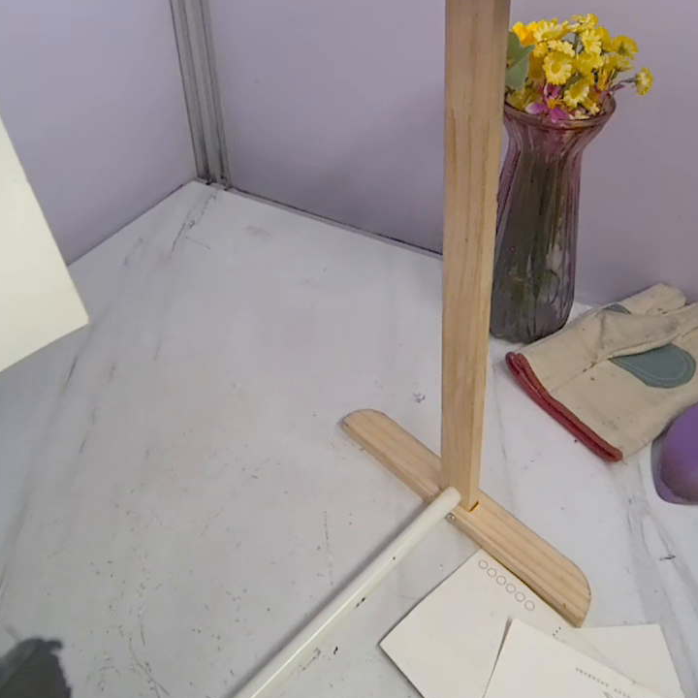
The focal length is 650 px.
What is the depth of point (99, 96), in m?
0.69
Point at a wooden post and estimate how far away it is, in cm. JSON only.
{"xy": [466, 370], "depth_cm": 41.5}
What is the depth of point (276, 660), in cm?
39.9
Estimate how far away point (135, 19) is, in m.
0.71
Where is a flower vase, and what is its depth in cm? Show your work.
Location: (538, 192)
Opposite edges: (541, 336), (558, 120)
Apparent size = √((558 - 541)² + (336 - 120)²) = 217 px
Real size ≈ 19.8 cm
Depth = focal length × real size / apparent size = 650 × 19.8 / 217 = 59.3 cm
